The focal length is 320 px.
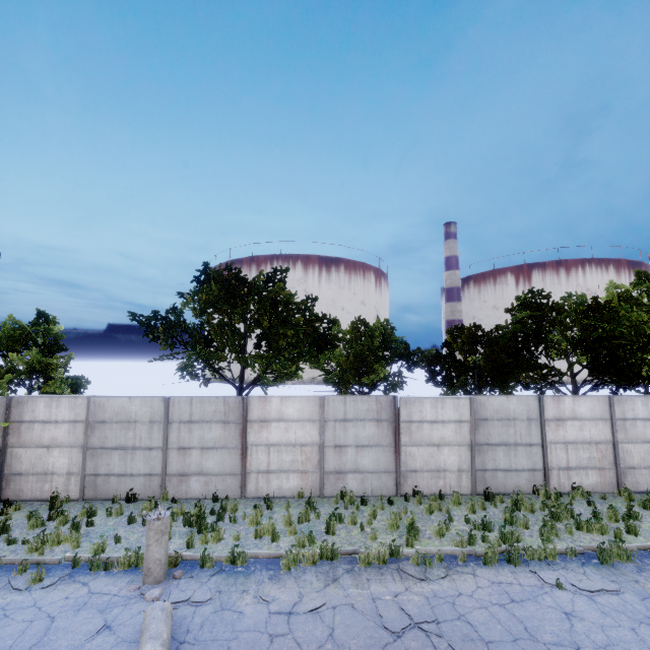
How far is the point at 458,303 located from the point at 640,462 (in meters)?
65.3

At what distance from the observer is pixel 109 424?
39.4ft

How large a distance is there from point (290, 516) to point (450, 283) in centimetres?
7383

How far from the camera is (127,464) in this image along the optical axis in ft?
39.2

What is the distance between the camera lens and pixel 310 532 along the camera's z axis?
29.7 ft

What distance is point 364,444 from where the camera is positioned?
12.4 m

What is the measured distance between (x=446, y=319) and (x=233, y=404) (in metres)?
71.0

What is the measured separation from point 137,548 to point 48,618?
95.7 inches

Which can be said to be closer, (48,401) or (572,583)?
(572,583)

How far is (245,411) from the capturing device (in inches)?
480

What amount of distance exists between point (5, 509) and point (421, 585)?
517 inches

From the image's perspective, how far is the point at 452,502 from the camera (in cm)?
1146

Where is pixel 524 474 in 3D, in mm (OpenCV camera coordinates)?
(7714, 5791, 12562)

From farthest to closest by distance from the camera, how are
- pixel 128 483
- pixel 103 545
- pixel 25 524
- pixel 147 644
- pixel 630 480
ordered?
pixel 630 480 > pixel 128 483 > pixel 25 524 > pixel 103 545 > pixel 147 644

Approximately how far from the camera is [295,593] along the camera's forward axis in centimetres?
705

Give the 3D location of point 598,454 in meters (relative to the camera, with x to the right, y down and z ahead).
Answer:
(10.76, 5.09, 12.77)

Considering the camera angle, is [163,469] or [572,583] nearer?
[572,583]

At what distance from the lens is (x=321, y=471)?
12211mm

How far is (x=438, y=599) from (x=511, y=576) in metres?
2.15

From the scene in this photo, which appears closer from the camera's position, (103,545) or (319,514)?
(103,545)

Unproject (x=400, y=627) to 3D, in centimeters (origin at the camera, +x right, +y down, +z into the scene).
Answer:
(143, 573, 616)

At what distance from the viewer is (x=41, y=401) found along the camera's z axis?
12125 millimetres

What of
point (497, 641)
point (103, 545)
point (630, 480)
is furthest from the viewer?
point (630, 480)
